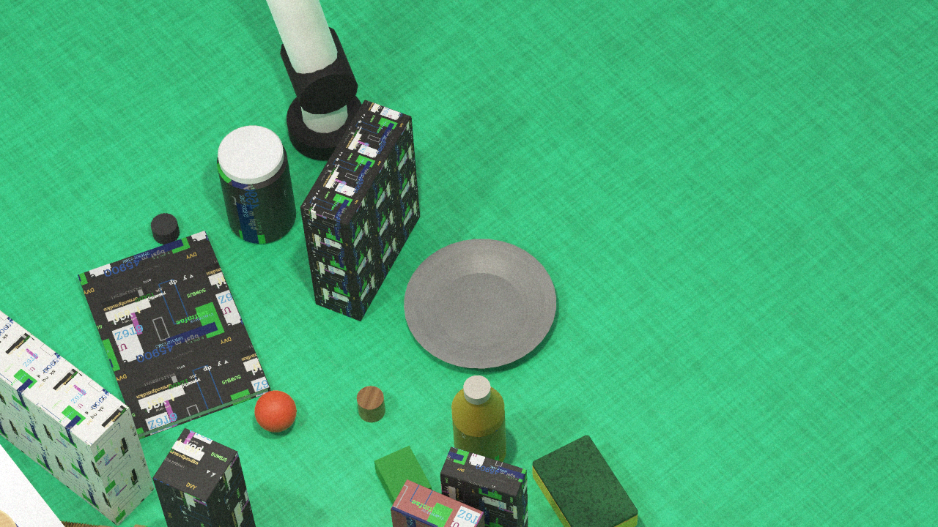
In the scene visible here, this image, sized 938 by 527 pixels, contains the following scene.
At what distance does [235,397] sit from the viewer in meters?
2.770

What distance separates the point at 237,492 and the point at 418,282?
0.402 metres

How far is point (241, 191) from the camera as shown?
280.0cm

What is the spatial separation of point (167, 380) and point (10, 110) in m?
0.469

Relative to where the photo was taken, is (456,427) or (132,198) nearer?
(456,427)

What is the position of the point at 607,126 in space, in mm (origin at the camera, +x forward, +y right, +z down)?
(2980, 175, -172)

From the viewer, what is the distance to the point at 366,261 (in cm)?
277.0

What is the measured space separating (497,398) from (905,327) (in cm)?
52.2

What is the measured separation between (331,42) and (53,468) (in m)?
0.600

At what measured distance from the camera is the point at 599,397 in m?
2.770

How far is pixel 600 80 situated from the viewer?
3019 millimetres

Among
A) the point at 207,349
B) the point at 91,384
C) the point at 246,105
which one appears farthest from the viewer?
the point at 246,105

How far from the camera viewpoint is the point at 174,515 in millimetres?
2569

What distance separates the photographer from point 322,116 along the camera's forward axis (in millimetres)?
2915

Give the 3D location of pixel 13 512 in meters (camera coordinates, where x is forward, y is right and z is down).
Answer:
(1.927, -0.371, 0.204)

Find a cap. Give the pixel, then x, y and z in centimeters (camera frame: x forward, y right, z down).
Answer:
(165, 228), at (289.1, -37.2, -4.3)

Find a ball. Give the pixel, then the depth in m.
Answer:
(275,411), 2.720 m

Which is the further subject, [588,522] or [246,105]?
[246,105]

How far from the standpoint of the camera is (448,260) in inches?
112.69
